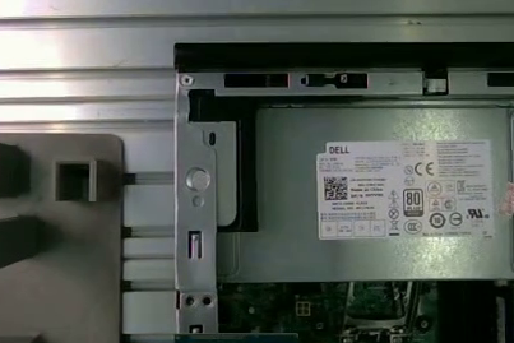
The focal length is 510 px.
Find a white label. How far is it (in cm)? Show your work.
Pixel: (381, 189)
Endpoints: (318, 191), (491, 186)
Size in the image = √((491 - 318)² + (191 - 186)²) = 173 px
Physical size ≈ 7.7 cm
Distance = focal length · physical size / size in the image = 510 · 7.7 / 173 = 22.7 cm
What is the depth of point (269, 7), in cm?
38.3
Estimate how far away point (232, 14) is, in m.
0.383
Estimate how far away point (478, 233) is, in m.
0.220
